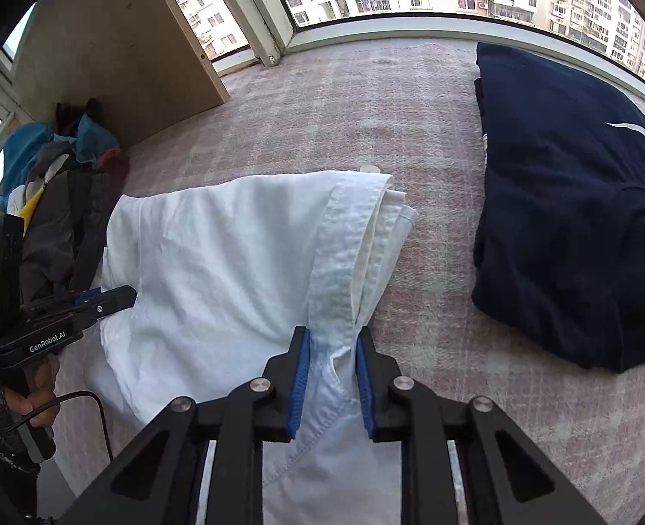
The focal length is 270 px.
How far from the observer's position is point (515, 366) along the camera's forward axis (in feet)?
0.300

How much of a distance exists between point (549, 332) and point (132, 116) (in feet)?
1.808

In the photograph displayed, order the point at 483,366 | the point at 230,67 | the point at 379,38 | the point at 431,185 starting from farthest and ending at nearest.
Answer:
the point at 230,67, the point at 379,38, the point at 431,185, the point at 483,366

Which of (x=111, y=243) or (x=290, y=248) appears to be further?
(x=111, y=243)

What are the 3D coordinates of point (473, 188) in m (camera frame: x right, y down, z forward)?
(0.086, -0.043, 0.129)

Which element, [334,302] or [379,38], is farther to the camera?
[379,38]

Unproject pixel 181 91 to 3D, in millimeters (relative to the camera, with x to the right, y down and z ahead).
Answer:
(-193, -232, 267)

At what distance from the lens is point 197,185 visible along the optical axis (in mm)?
209

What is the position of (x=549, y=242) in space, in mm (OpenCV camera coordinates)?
(105, -9, 88)

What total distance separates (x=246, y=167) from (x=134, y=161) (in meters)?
0.263

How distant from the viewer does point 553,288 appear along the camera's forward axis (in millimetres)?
87

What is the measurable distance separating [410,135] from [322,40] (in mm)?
231

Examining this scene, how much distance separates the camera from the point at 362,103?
7.18 inches

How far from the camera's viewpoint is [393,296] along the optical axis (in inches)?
4.88

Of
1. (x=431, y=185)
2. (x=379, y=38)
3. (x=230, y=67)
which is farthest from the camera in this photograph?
(x=230, y=67)

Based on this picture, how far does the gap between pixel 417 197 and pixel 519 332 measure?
0.091 m

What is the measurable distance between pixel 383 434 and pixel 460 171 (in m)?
0.142

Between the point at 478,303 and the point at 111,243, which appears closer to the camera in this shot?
the point at 478,303

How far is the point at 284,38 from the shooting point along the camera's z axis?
0.795 ft

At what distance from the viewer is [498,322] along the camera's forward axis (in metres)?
0.102

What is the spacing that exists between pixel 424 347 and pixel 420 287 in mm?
29

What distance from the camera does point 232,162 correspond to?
20.3cm

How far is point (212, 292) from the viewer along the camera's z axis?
13.3 centimetres
